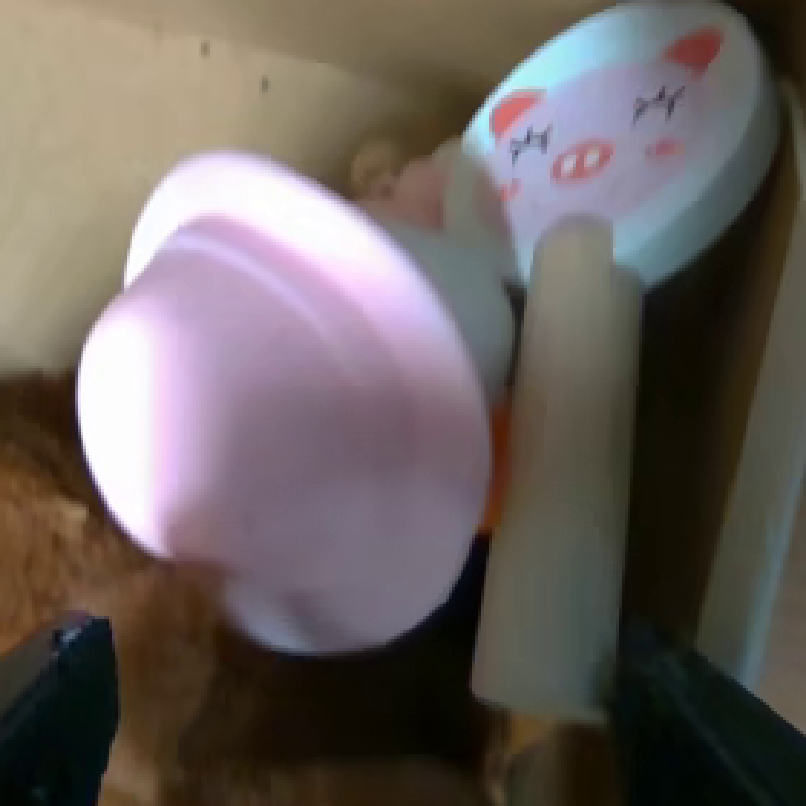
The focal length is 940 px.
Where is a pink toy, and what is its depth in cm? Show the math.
Pixel: (283, 390)
Edges: (102, 319), (481, 509)
Size in the image = sqrt((481 - 102)^2 + (509 - 319)^2) = 424 px
Actual size: about 5.2 cm
Depth = focal length * actual size / size in the image = 940 * 5.2 / 424 = 11.5 cm
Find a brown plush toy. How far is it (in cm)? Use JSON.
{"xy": [295, 764], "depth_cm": 11.5}
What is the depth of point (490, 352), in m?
0.111
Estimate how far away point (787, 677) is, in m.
0.187
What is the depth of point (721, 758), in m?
0.068
